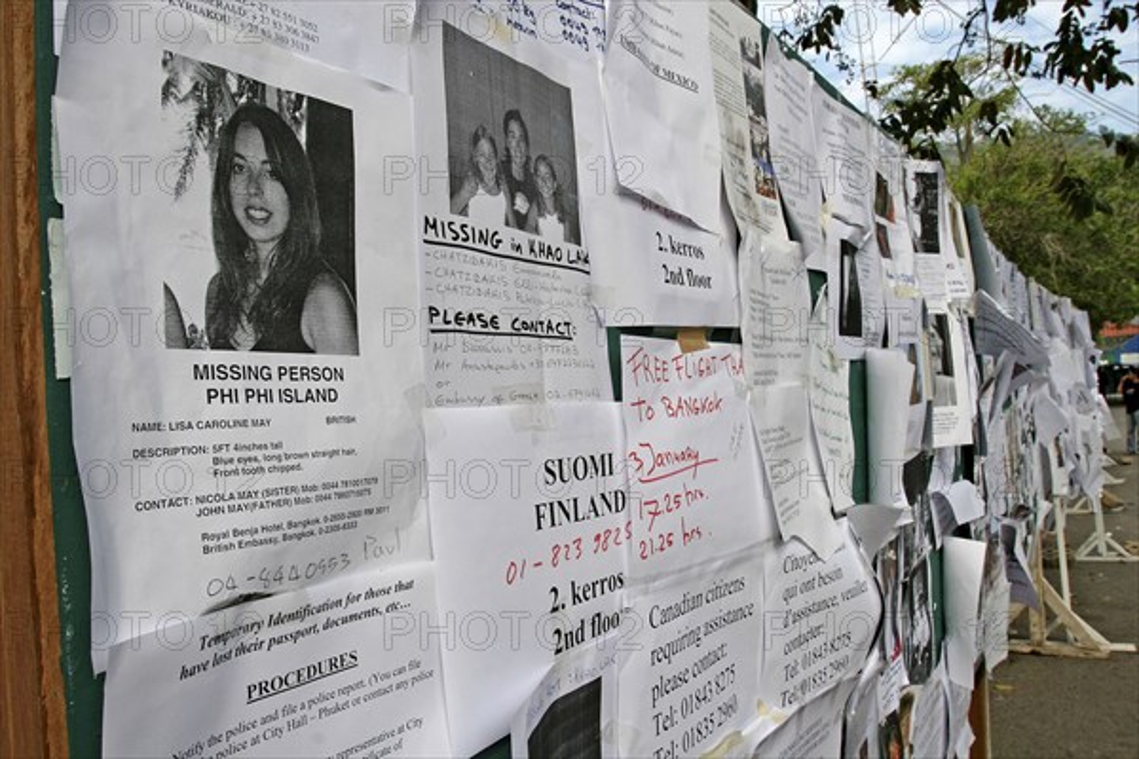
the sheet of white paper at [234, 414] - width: 177mm
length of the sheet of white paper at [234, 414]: 288mm
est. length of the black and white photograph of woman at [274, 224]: 144mm
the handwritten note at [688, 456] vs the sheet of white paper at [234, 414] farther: the handwritten note
